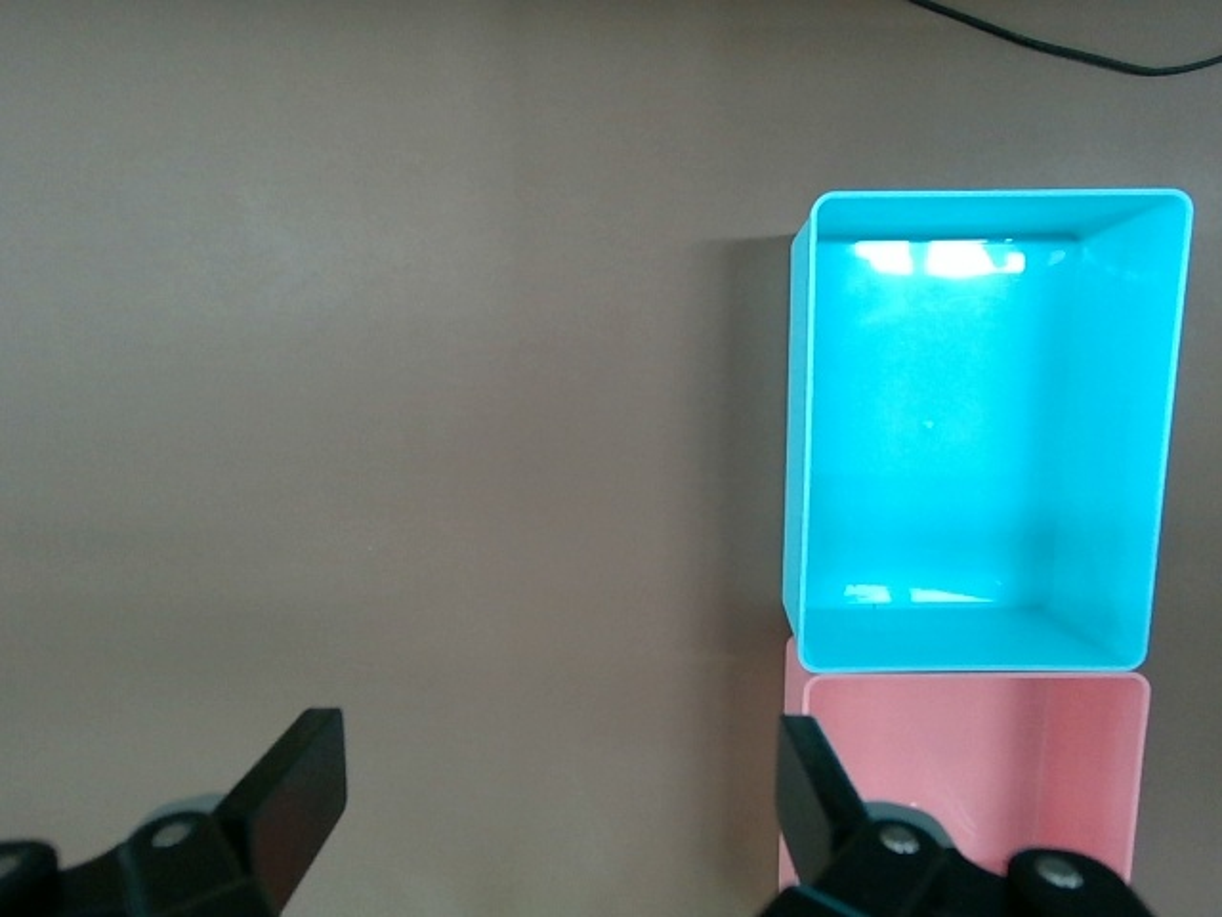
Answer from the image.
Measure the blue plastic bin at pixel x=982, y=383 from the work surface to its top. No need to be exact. It stands 9 cm high.
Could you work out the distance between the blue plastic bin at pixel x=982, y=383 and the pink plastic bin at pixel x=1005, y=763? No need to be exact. Just about 32 cm.
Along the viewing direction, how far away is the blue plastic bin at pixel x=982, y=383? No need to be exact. The depth is 58 cm.
